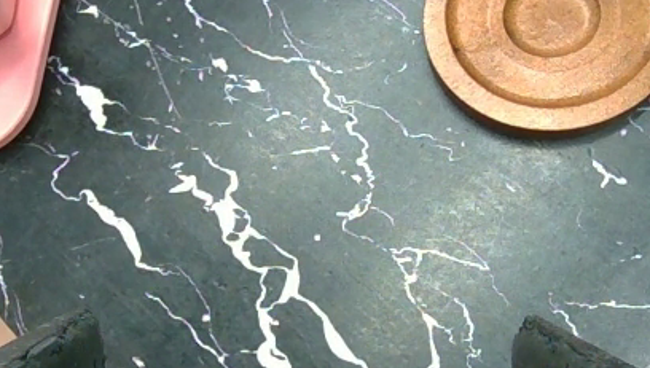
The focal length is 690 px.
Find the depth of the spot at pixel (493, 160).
Around 298 millimeters.
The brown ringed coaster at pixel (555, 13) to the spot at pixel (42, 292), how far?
roughly 267 millimeters
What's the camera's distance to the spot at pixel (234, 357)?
The depth is 295 millimeters.
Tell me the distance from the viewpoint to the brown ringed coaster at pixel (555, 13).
It's roughly 306 millimeters from the lens.
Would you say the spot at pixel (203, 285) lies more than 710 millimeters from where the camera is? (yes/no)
No.
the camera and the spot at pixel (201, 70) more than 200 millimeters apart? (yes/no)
Yes.
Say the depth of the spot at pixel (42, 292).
The spot at pixel (42, 292) sits about 324 millimeters away.
